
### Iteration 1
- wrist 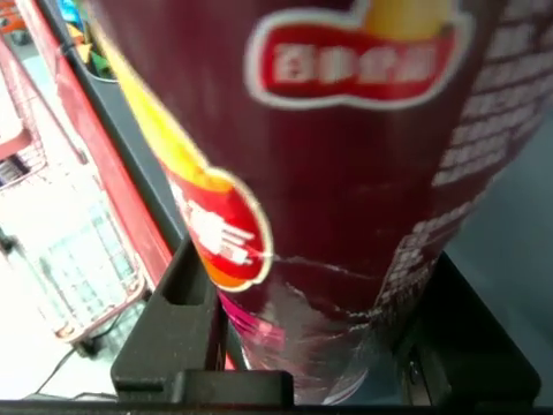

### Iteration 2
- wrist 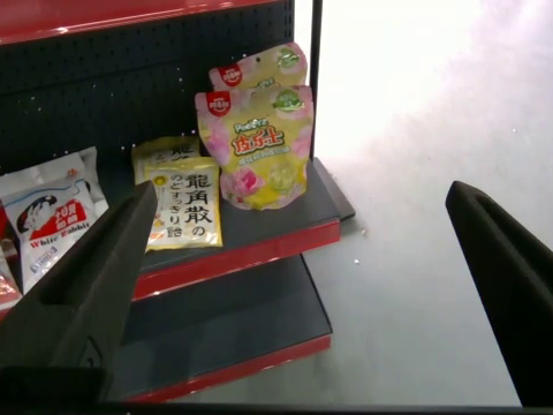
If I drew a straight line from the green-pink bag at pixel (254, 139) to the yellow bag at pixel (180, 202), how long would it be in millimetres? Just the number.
175

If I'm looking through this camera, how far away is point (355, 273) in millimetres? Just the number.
1212

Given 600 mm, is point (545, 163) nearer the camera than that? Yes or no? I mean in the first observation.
yes

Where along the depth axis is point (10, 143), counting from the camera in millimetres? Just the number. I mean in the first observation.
592

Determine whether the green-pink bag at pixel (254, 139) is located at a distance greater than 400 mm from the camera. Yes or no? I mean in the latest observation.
yes

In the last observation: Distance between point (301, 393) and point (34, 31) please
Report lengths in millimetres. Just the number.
982

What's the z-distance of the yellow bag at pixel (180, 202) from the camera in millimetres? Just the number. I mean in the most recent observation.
651

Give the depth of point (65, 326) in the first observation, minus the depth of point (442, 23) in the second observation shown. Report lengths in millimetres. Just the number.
-902

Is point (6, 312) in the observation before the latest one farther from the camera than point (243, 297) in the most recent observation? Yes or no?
yes

